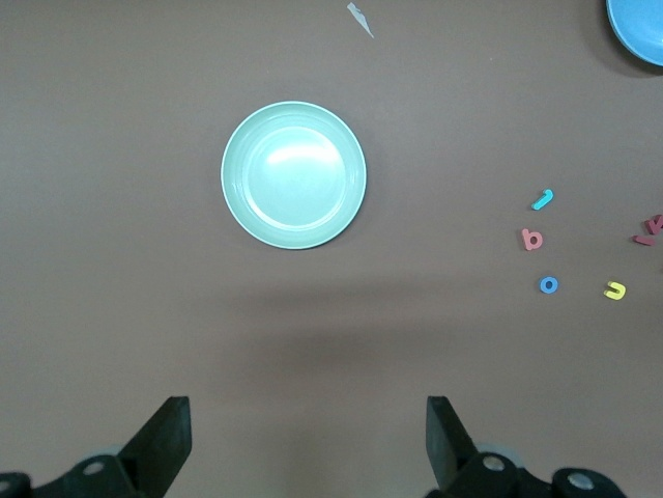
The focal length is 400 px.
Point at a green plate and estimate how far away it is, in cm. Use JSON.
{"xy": [292, 175], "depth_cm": 56.2}
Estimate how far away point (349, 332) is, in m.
0.597
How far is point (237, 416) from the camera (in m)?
0.620
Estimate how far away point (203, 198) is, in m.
0.573
